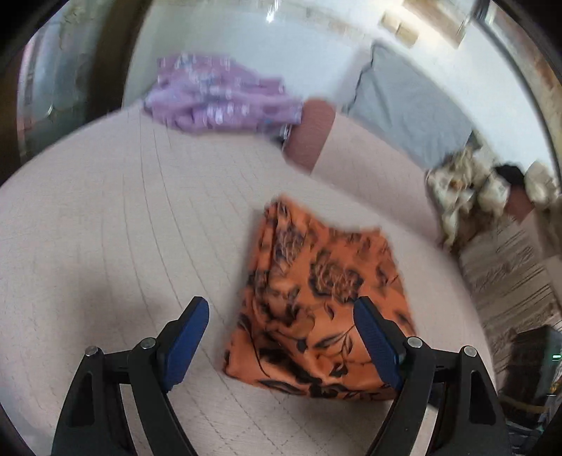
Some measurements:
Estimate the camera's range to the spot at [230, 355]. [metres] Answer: 0.161 m
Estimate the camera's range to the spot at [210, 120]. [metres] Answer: 0.460 m
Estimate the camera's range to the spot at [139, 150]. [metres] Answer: 0.333 m
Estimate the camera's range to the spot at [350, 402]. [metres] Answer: 0.180 m
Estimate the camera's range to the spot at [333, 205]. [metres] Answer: 0.523 m
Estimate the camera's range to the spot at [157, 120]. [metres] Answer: 0.426 m
